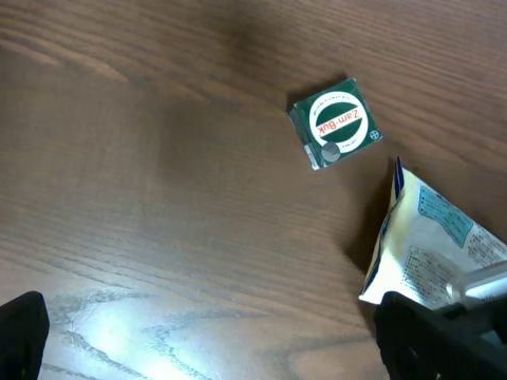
* **lateral move to align with the green packet seen at (336, 128):** 11.4 cm to the right
* **the green packet seen at (336, 128) forward distance from tips along the gripper's axis:** 22.9 cm
